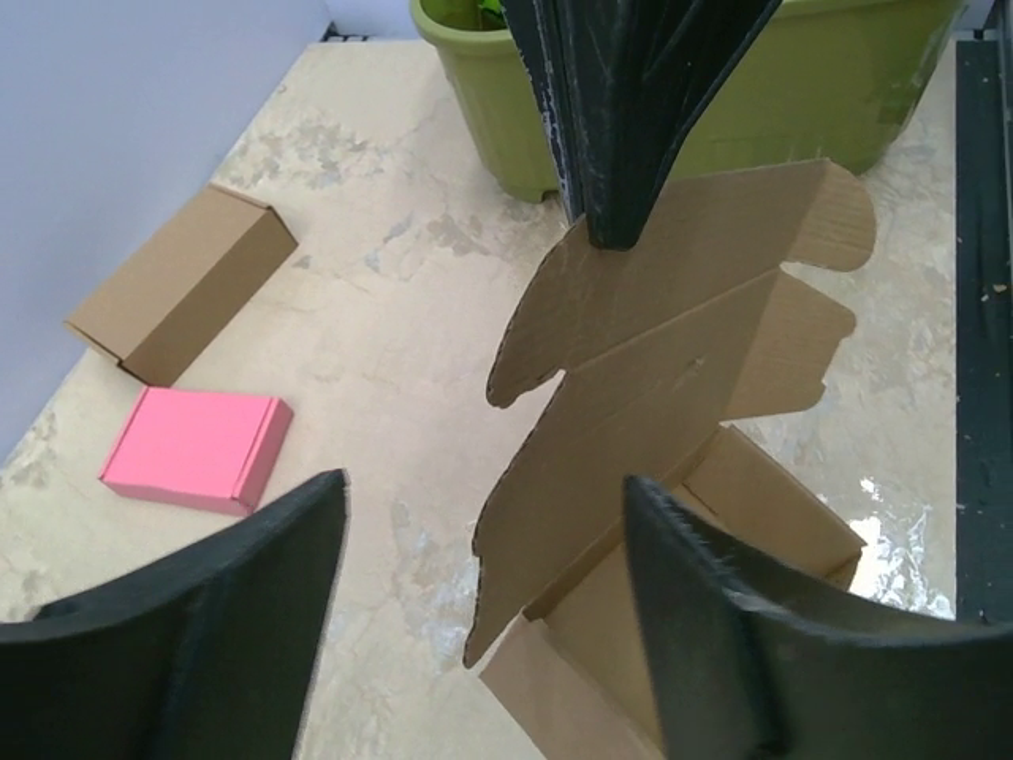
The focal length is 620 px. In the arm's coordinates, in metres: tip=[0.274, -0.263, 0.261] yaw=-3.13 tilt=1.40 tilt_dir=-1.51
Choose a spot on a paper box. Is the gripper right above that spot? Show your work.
Paper box: at (676, 336)
Going straight down, the gripper lands at: (499, 511)
Gap right in the image ≈ 0.054 m
Gap up in the image ≈ 0.062 m
Image right, in the arm's axes = (cos(yaw), sin(yaw)) = (cos(-3.13), sin(-3.13)) = (-1.000, -0.012)
Image up, in the arm's axes = (-sin(yaw), cos(yaw)) = (0.012, -1.000)
Move = gap right * image right + gap up * image up = 0.054 * (-1.000, -0.012) + 0.062 * (0.012, -1.000) = (-0.053, -0.063) m
Target = tip + move = (0.274, -0.263) + (-0.053, -0.063) = (0.221, -0.326) m
Distance to move = sqrt((-0.053)^2 + (-0.063)^2) = 0.082 m
Lined up (within 0.02 m)? 0.082 >= 0.02, so no
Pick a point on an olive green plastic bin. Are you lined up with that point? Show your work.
Olive green plastic bin: at (831, 79)
Going straight down, the gripper lands at: (499, 511)
Gap right in the image ≈ 0.190 m
Gap up in the image ≈ 0.326 m
Image right, in the arm's axes = (cos(yaw), sin(yaw)) = (cos(-3.13), sin(-3.13)) = (-1.000, -0.012)
Image up, in the arm's axes = (-sin(yaw), cos(yaw)) = (0.012, -1.000)
Move = gap right * image right + gap up * image up = 0.190 * (-1.000, -0.012) + 0.326 * (0.012, -1.000) = (-0.186, -0.328) m
Target = tip + move = (0.274, -0.263) + (-0.186, -0.328) = (0.088, -0.591) m
Distance to move = sqrt((-0.186)^2 + (-0.328)^2) = 0.377 m
Lined up (within 0.02 m)? 0.377 >= 0.02, so no
